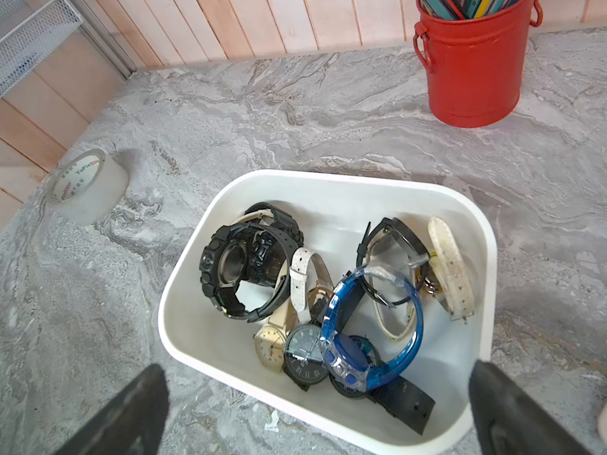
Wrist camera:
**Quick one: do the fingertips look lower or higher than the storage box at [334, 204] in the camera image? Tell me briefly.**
The fingertips are lower in the camera image.

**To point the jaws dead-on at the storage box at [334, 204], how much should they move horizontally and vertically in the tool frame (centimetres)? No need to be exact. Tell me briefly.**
Go 1 cm to the right and 6 cm down.

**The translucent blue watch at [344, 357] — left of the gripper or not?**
no

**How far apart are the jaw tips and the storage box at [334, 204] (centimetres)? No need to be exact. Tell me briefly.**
23 cm, roughly.

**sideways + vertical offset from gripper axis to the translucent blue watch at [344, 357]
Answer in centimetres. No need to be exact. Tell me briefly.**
Shift 1 cm to the right and 11 cm down.

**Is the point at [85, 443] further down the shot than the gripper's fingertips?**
Yes.

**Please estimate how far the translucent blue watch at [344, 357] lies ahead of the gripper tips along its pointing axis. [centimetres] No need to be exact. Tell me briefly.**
The translucent blue watch at [344, 357]: 10 cm.

